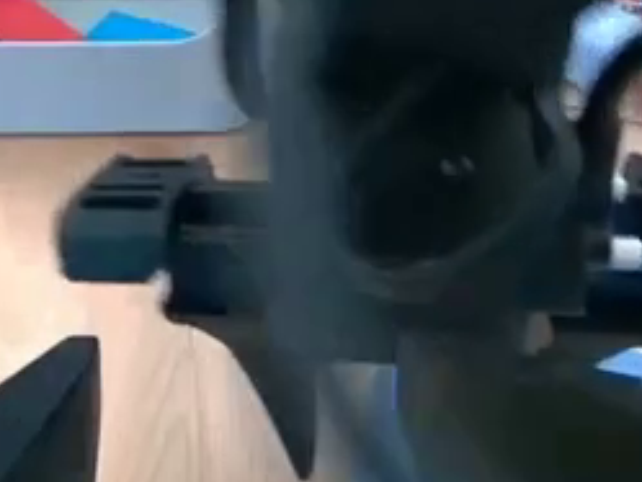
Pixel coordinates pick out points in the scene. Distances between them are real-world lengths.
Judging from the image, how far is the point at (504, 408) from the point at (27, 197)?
My estimate is 32.8 centimeters.
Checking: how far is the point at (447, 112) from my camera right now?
It's about 13.5 centimeters away.
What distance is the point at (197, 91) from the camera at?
That's 39.2 centimeters.
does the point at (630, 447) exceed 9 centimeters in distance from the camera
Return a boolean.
false
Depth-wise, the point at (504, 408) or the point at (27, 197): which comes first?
The point at (504, 408) is nearer the lens.
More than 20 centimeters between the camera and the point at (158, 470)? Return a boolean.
true
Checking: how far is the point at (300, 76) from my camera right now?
That's 12.9 centimeters.
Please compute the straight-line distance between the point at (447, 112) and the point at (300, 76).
The distance is about 2.4 centimeters.
